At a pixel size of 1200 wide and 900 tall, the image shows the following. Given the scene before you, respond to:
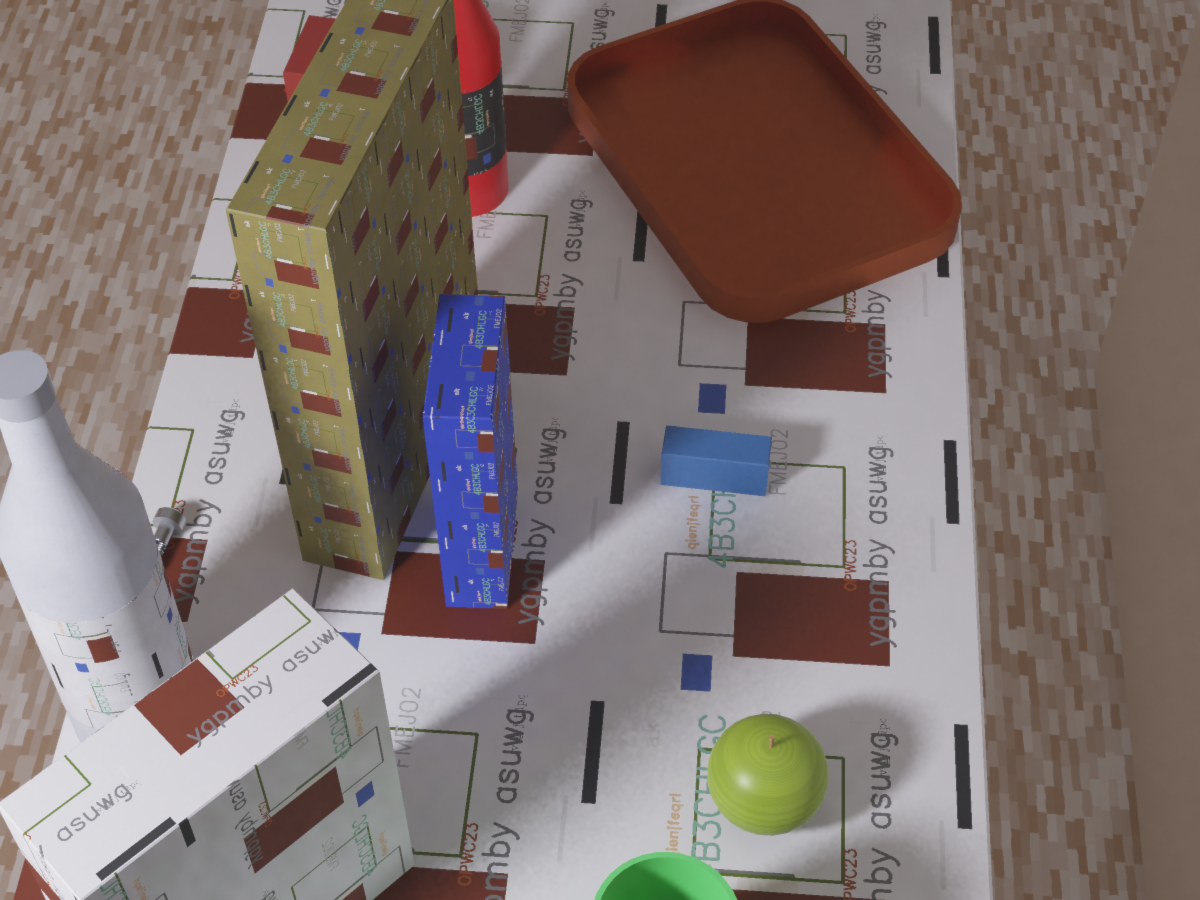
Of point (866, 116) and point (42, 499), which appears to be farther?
point (866, 116)

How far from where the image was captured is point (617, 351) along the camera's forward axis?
1.317 meters

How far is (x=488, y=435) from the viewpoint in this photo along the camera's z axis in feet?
3.469

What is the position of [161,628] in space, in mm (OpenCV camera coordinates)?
(-235, 96, 1054)

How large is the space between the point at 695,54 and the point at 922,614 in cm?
52.2

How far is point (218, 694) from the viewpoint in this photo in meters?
0.919

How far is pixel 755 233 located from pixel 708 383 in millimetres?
140

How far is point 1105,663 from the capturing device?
2141mm

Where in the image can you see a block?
(715, 460)

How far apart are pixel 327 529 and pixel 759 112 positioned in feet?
1.630

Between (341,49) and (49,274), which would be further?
(49,274)

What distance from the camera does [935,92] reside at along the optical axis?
1.474m

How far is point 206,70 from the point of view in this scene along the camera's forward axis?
275.3cm

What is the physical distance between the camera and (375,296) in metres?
1.063

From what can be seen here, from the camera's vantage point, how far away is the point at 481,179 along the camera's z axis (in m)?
1.371

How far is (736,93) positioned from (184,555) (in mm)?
551

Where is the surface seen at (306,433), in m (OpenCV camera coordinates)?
(-0.165, -0.009, 1.104)

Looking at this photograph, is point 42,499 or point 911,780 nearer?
point 42,499
